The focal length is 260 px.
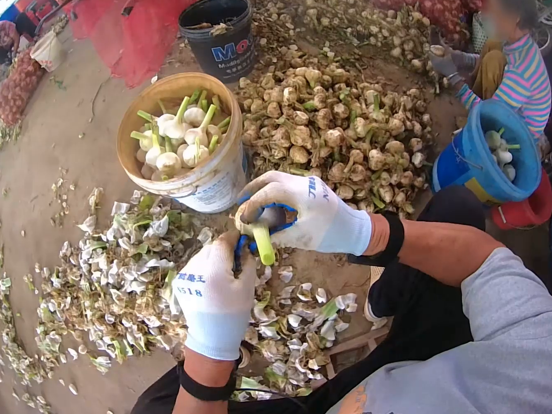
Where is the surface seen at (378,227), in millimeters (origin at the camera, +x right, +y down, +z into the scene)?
(125, 26, 293)

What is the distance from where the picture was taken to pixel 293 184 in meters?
0.277

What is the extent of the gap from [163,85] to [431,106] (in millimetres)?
1198

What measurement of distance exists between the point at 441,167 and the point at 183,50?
135.3cm

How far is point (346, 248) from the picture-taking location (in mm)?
297

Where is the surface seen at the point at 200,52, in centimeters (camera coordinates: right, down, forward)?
(-30.6, -64.1, 88.8)

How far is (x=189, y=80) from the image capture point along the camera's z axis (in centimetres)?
60.3

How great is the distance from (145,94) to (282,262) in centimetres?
65.9

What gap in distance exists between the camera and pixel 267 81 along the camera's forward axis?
0.894 meters

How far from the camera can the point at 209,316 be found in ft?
0.775

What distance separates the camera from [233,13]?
34.51 inches

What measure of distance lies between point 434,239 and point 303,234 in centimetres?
17.3

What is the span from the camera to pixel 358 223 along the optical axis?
29.3 centimetres

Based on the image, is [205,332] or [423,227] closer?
[205,332]

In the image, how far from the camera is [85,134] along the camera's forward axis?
1.020 metres

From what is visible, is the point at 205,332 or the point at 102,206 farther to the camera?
the point at 102,206

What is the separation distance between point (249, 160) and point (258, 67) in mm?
497

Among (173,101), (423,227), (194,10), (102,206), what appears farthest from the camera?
(102,206)

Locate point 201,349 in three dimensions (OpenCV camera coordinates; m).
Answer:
(-0.081, 0.163, 0.248)

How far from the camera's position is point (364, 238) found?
0.292 m

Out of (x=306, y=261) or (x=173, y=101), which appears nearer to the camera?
(x=173, y=101)

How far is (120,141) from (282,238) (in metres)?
0.519

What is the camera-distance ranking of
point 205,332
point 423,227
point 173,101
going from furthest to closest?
point 173,101 → point 423,227 → point 205,332
